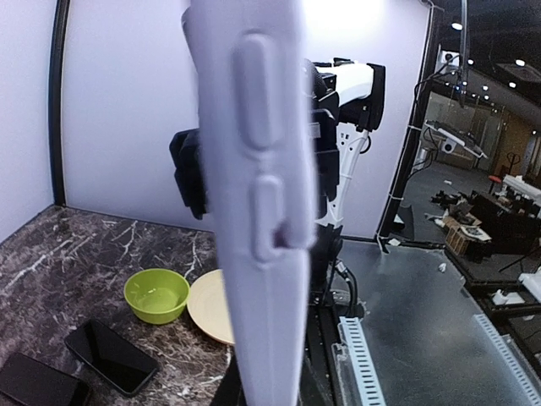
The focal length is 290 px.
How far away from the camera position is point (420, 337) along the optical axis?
0.479 metres

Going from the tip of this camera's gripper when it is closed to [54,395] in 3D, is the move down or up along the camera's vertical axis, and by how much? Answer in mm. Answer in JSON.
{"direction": "down", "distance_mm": 199}

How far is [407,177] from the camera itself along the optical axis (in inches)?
29.04

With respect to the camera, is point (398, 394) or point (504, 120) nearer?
point (398, 394)

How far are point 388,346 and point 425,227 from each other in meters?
3.032

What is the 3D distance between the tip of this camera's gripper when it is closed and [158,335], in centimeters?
40.0

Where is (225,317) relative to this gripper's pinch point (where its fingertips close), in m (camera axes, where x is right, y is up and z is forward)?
(-0.070, -0.143, 0.384)

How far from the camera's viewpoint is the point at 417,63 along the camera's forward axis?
2.062 ft

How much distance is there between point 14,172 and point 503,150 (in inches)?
260.04

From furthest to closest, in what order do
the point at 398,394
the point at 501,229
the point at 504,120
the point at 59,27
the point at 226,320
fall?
the point at 504,120, the point at 501,229, the point at 59,27, the point at 226,320, the point at 398,394

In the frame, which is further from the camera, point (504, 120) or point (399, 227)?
point (504, 120)

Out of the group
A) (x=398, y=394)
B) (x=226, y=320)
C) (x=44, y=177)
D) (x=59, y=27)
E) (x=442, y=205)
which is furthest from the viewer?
(x=442, y=205)

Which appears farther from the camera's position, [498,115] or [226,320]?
[498,115]

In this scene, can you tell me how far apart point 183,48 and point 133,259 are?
51.6cm

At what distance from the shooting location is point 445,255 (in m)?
0.819

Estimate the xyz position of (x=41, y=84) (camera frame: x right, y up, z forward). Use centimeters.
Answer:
(-62.2, 33.6, 59.8)

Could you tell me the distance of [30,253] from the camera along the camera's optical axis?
0.506m

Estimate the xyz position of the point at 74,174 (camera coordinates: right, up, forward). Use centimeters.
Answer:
(-58.8, 9.2, 76.8)

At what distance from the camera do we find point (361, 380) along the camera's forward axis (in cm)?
38.4

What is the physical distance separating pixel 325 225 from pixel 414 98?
445 mm

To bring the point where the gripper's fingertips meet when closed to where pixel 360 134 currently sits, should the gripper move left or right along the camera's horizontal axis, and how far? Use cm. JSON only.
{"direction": "right", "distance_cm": 17.0}

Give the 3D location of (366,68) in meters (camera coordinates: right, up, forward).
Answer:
(0.163, 0.217, 0.408)

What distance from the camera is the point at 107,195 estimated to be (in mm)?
792

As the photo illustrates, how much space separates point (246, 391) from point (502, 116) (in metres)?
6.442

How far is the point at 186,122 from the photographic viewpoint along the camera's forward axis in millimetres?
709

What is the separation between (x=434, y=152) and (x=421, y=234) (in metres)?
2.395

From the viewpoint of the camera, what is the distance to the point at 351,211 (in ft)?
2.641
